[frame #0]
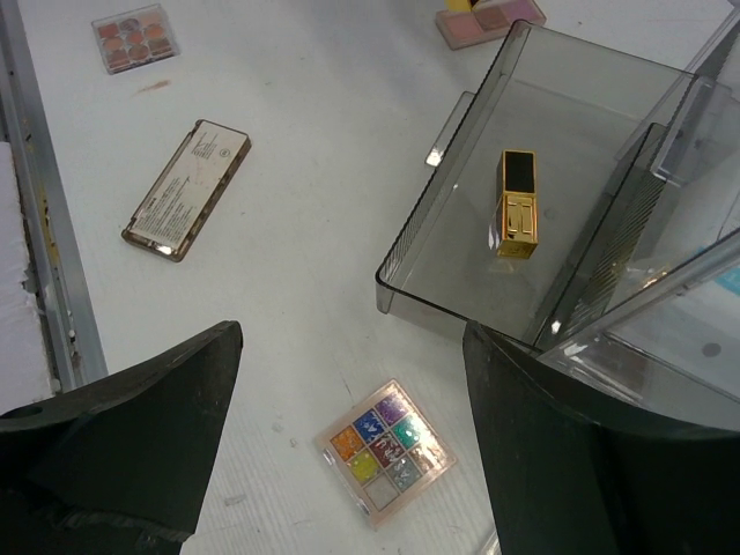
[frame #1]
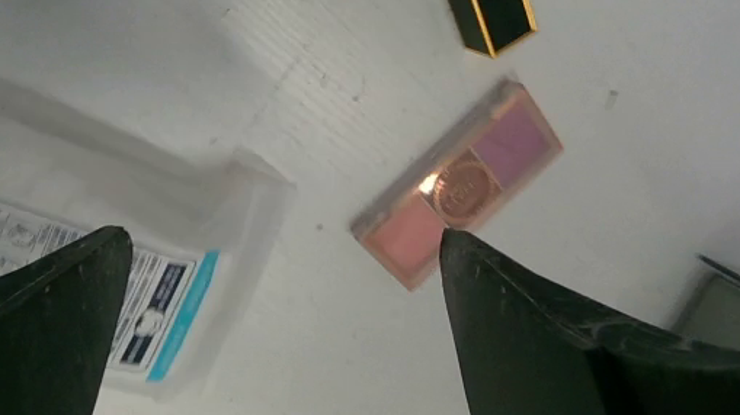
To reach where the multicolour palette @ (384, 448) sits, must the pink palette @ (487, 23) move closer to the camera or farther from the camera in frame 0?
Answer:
closer
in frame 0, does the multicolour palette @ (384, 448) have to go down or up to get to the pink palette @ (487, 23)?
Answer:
up
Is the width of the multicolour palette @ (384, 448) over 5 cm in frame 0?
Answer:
yes
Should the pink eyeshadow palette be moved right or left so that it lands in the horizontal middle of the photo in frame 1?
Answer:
left
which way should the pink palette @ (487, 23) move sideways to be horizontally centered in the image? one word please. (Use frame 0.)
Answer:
left
